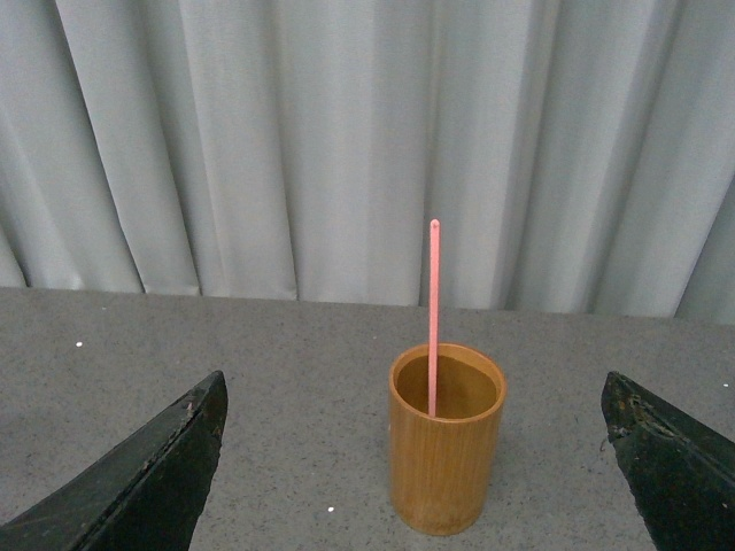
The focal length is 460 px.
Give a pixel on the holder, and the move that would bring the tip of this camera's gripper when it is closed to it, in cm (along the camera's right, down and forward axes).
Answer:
(447, 441), offset (4.5, 8.4, 20.1)

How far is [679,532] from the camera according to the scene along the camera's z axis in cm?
7.8

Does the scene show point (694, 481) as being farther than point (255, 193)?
No

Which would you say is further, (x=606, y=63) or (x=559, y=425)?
(x=606, y=63)

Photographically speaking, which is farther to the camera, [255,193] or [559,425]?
[255,193]

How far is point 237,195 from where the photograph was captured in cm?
56.5

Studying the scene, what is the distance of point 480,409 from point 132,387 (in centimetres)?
37.7

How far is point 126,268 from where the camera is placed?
644 millimetres

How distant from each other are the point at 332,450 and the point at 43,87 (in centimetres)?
51.8

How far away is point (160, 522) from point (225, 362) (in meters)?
0.484

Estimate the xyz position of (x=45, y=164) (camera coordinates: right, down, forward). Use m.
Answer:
(-0.405, -0.146, 0.568)

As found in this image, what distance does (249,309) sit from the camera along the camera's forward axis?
0.628 m

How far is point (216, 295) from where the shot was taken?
0.664 meters

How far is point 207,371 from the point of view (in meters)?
0.523

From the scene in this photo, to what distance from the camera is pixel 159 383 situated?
0.505 m

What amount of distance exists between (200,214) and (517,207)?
1.364 ft

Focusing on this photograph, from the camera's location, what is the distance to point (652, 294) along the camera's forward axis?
630mm

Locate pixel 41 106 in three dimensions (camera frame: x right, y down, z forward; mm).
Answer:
(-381, -204, 528)
